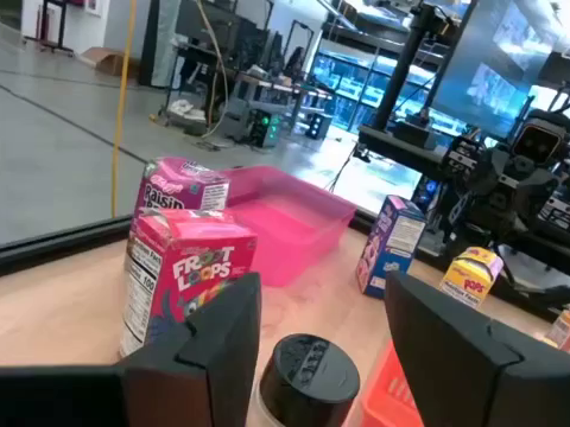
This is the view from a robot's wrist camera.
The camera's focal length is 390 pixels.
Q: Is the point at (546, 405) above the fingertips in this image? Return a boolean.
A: false
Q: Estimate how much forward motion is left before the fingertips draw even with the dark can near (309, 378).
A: 0.030 metres
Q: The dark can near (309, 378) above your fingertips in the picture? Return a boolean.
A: false
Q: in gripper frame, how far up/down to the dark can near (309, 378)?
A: down 0.061 metres
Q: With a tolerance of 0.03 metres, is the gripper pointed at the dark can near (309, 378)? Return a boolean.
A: false
